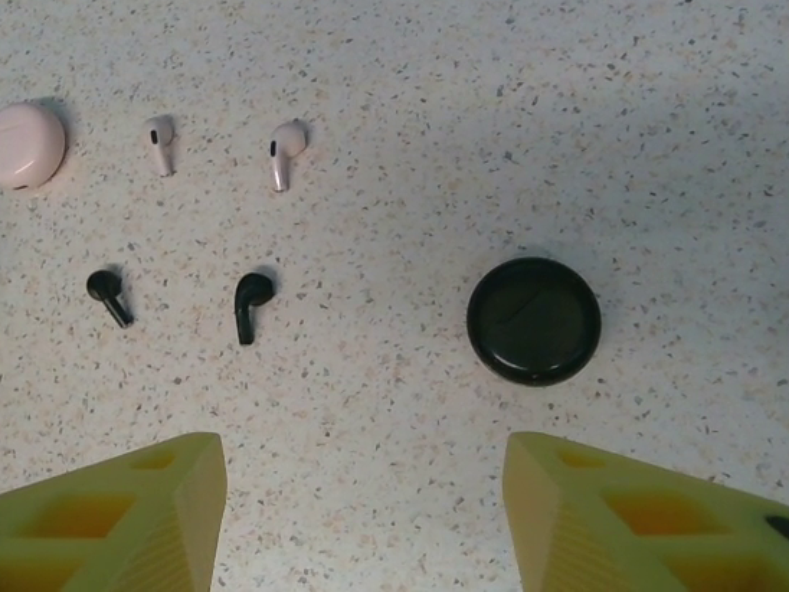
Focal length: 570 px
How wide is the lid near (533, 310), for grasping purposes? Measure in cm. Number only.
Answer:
4.7
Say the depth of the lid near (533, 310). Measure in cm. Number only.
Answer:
21.1
